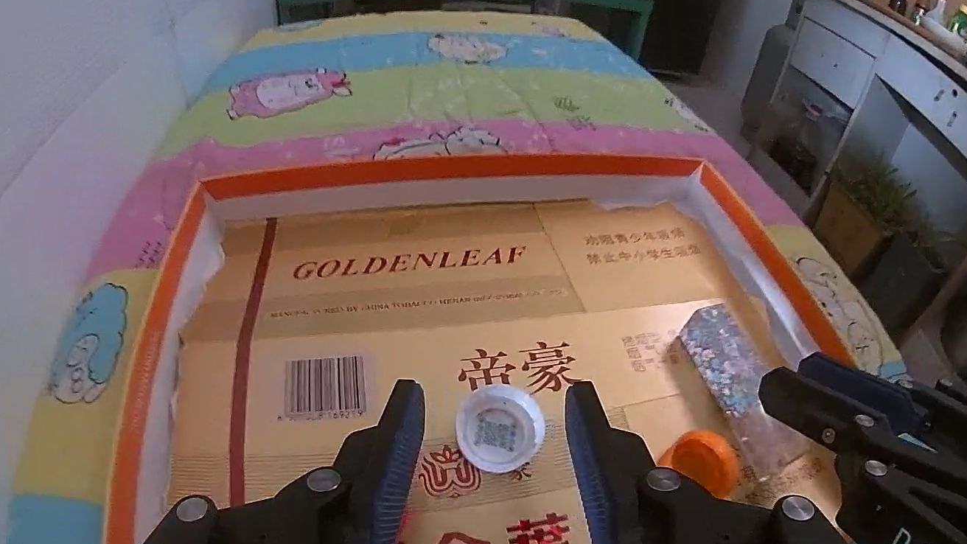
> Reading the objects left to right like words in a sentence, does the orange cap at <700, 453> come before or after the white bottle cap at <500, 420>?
after
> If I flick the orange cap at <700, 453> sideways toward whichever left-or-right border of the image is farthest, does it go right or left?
left
